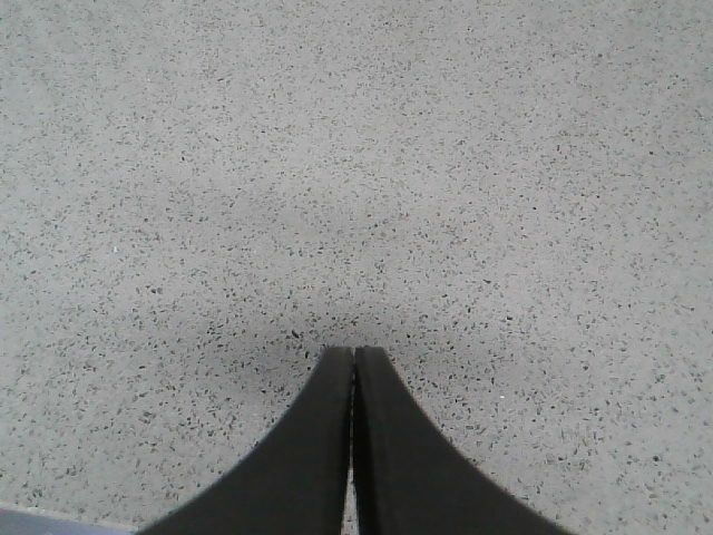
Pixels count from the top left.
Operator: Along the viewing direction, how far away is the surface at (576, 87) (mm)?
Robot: Maybe 381 mm.
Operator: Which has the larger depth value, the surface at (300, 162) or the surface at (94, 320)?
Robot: My answer is the surface at (300, 162).
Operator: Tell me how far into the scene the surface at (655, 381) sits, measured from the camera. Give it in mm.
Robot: The surface at (655, 381) sits about 288 mm away.
